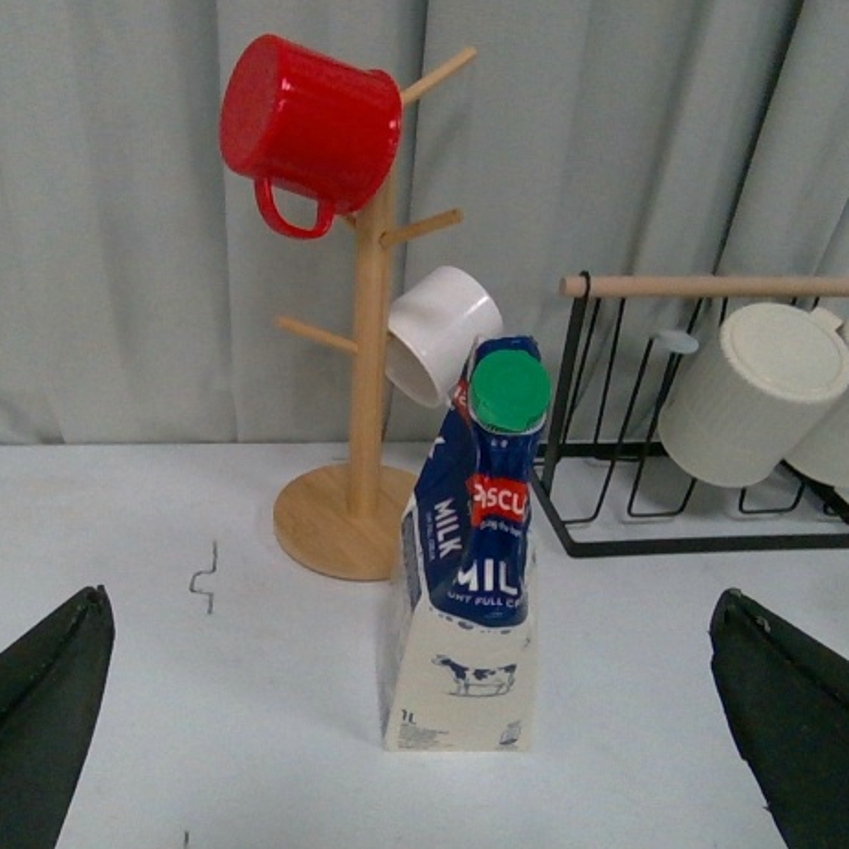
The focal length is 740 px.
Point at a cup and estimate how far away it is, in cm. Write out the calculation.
Location: (308, 127)
Opposite edges: (274, 229), (332, 58)
Apparent size = √((332 − 274)² + (229 − 58)²) = 181 px
True size ≈ 8.2 cm
Distance = focal length × true size ÷ apparent size = 740 × 8.2 ÷ 181 = 33.5 cm
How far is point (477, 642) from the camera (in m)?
0.304
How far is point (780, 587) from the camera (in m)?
0.485
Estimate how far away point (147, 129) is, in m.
0.453
